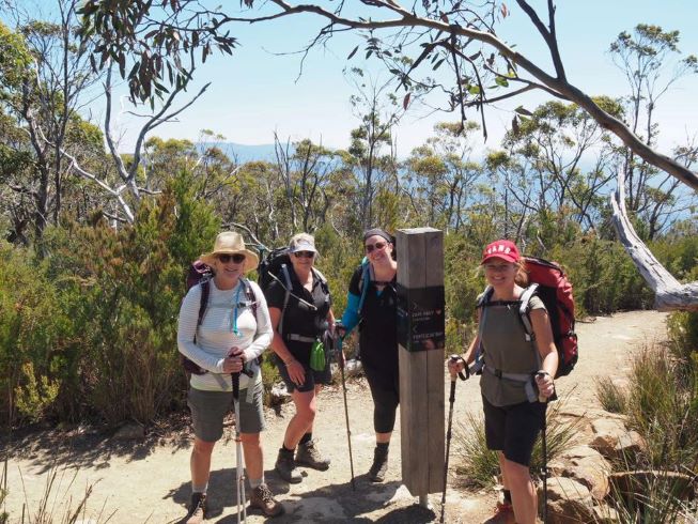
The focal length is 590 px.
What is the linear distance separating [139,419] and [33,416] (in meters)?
0.75

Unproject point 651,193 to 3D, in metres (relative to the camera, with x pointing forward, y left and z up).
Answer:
(28.92, -14.92, 3.40)

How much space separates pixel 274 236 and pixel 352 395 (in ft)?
55.7

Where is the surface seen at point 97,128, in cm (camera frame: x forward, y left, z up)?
(1784, 764, 405)

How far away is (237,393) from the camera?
10.00 ft

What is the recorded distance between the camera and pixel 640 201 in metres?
29.0

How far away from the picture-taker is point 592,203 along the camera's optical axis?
93.4ft

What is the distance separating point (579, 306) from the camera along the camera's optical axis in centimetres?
925

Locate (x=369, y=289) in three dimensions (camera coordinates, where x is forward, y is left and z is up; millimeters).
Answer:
(3695, -128, -172)

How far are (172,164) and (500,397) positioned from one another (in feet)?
86.4

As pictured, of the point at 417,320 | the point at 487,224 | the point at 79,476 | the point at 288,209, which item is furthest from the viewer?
the point at 288,209

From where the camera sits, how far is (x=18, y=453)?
4.22 metres

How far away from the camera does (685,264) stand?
1188 centimetres

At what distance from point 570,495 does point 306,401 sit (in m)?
1.61

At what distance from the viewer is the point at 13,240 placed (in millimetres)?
17438

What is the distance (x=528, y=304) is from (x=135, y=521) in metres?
2.56

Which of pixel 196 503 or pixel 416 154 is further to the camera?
pixel 416 154

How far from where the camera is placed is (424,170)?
30.5 m

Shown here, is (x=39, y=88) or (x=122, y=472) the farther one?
(x=39, y=88)

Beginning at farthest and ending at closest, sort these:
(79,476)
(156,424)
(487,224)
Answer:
(487,224)
(156,424)
(79,476)

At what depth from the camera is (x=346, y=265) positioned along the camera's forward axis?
788 centimetres

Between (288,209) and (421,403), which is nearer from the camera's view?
(421,403)

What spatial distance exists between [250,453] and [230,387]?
466 millimetres
